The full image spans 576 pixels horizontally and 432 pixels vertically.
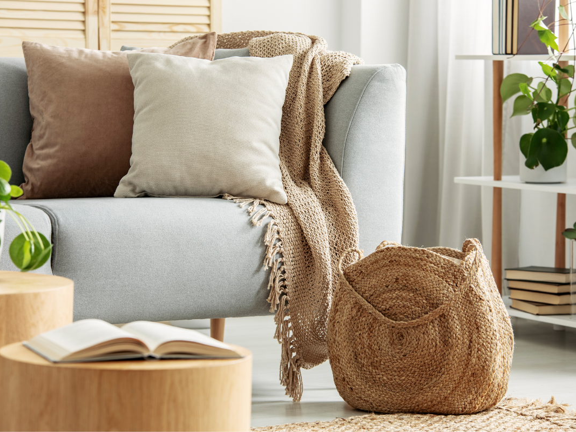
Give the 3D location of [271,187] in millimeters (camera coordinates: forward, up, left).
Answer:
(3387, 67, 39)

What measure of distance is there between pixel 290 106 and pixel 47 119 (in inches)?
24.8

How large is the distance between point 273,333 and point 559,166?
3.69 ft

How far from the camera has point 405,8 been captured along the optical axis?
21.5ft

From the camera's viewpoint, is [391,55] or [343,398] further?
[391,55]

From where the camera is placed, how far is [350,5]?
21.6ft

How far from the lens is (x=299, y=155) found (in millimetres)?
3687

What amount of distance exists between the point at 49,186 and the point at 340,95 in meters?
0.77

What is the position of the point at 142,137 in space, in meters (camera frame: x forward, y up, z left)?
(3.48, 0.19, 0.35)

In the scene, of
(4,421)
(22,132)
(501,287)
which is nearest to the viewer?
(4,421)

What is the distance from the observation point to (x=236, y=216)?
3.20 metres

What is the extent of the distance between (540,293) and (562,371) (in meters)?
0.68

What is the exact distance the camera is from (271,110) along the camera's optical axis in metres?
3.59

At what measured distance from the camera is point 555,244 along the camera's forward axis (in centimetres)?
497

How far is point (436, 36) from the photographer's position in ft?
20.5

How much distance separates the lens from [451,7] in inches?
238

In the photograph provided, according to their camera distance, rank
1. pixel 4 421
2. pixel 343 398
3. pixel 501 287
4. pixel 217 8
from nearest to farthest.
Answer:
pixel 4 421, pixel 343 398, pixel 501 287, pixel 217 8

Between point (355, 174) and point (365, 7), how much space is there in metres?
2.95

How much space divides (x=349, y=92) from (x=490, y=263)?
5.80ft

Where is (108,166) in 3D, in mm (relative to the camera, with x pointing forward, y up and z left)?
(3675, 126, 454)

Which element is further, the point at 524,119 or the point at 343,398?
the point at 524,119

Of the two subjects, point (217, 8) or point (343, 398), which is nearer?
point (343, 398)

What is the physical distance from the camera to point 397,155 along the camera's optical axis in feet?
12.1
